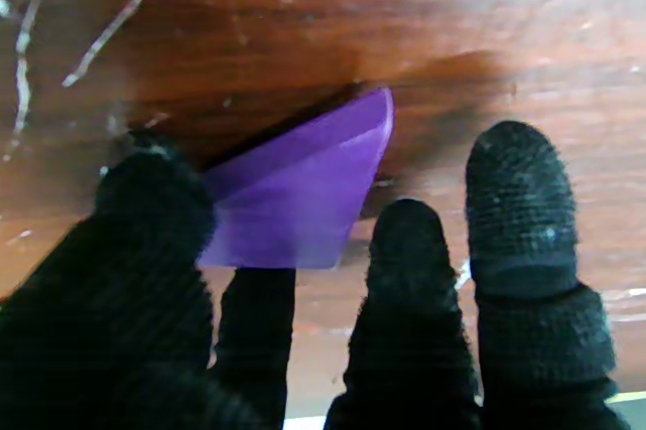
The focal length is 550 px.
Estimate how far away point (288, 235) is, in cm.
12.8
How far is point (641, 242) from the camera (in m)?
0.183
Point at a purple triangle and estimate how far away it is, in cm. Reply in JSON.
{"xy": [291, 188], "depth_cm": 11.3}
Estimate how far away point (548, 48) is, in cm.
10.0
